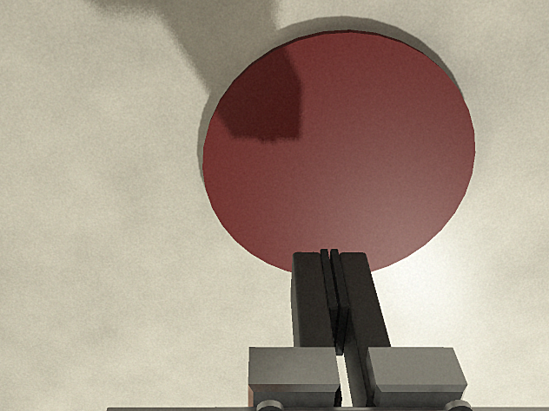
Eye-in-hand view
For this frame, decide whether the end effector is aligned with the coaster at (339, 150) to within 4 cm. Return a boolean. True
For this frame, decide whether the end effector is aligned with the surface at (209, 85) to within 2 cm. Return a boolean. False
What's the z-distance of the coaster from the camera? Report lengths in centimeters. No need to be exact. Reply in plain English. Seen from the camera, the coaster lies at a depth of 17 cm.
What's the camera depth reading for the surface at (209, 85)? Report lengths in centimeters. No need to be exact. Reply in plain English. Seen from the camera, the surface at (209, 85) lies at a depth of 16 cm.
